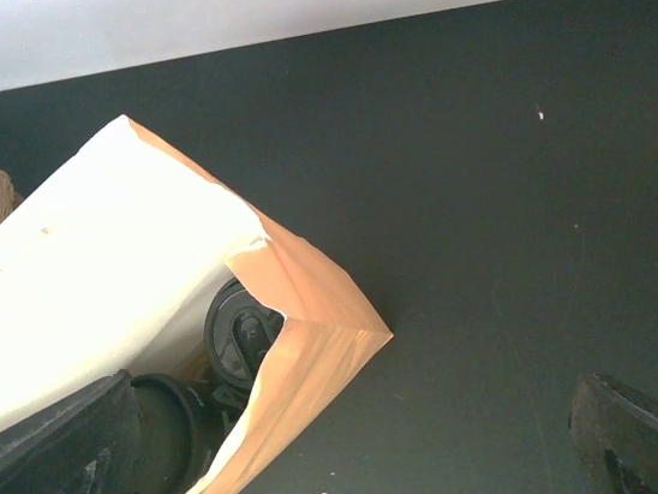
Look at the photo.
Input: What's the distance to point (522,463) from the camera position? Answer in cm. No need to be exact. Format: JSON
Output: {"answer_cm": 35}
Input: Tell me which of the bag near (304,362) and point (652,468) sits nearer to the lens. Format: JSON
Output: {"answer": "point (652,468)"}
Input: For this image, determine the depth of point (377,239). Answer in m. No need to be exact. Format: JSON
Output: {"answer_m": 0.44}
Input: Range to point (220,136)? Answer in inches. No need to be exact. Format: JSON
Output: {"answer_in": 21}
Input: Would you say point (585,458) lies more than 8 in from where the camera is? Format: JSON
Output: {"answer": false}
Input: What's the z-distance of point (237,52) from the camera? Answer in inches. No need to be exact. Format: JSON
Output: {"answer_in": 22}
